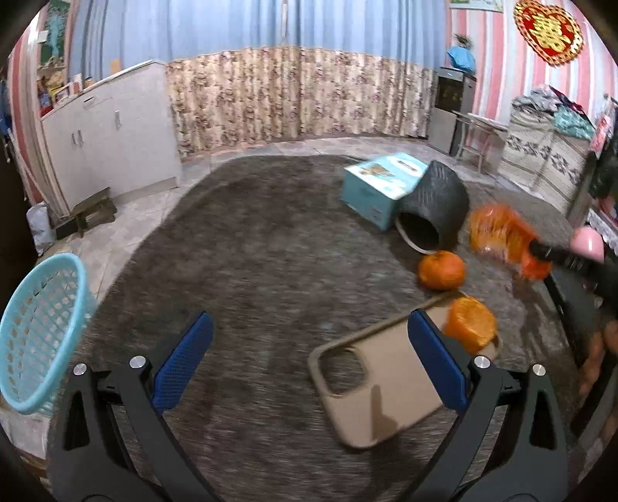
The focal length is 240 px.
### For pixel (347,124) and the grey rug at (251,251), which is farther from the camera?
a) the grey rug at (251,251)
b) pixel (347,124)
b) pixel (347,124)

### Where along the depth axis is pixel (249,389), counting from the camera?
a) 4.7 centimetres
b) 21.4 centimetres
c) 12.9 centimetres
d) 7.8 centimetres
c) 12.9 centimetres

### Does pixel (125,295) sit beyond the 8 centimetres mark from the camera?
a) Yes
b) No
a) Yes

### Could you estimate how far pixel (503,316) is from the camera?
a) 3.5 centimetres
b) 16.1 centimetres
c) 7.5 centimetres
b) 16.1 centimetres

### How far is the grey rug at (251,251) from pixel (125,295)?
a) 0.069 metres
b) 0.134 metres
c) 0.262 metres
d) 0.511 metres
b) 0.134 metres

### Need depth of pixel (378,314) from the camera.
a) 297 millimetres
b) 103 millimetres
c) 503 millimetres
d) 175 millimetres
d) 175 millimetres

